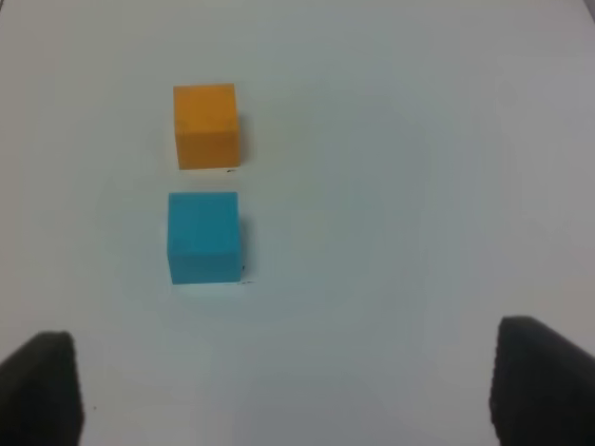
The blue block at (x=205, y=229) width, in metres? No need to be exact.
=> 0.04 metres
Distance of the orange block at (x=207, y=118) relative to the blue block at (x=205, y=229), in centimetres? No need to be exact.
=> 8 centimetres
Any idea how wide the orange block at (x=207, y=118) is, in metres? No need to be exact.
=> 0.04 metres
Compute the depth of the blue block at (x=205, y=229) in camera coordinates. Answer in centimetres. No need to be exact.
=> 36 centimetres
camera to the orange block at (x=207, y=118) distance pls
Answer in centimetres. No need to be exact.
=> 41 centimetres
